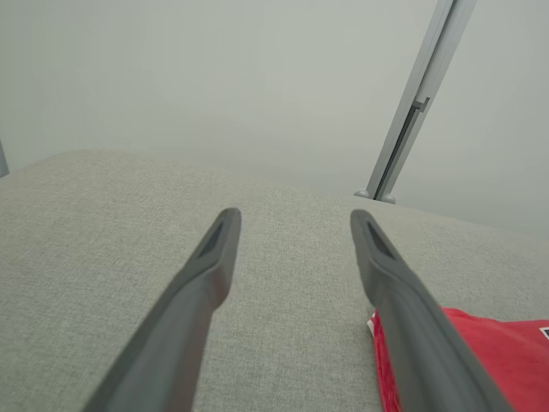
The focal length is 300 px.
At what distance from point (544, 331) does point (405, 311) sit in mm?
255

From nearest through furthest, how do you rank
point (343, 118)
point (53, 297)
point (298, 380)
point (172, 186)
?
point (298, 380)
point (53, 297)
point (172, 186)
point (343, 118)

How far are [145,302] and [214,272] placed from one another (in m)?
0.187

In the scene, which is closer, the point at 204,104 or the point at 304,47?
the point at 304,47

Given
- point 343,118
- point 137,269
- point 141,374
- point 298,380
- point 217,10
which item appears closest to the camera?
point 141,374

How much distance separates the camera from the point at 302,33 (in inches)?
23.32

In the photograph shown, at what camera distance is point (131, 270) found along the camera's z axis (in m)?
0.263

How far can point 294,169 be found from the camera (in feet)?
2.477

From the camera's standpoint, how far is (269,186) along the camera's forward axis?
0.441 meters

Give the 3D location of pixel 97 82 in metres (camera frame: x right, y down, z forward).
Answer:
(-0.409, -0.286, 0.704)

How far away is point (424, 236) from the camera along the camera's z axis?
0.381 m

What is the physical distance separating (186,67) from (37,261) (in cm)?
53.3

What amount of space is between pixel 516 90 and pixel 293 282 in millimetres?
697

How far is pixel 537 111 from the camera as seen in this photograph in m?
0.603

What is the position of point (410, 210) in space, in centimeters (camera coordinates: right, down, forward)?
(21.9, 0.7, 45.4)

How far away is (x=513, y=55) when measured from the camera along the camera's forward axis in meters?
0.555

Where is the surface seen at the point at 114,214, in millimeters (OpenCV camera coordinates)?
(-167, 9, 326)

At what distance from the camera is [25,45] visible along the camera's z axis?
2.222ft

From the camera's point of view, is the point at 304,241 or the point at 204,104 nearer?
the point at 304,241

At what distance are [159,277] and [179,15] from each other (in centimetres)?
57.8

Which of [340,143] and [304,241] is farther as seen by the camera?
[340,143]

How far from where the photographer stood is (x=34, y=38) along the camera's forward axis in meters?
0.666

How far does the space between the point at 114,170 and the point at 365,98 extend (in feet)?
1.693
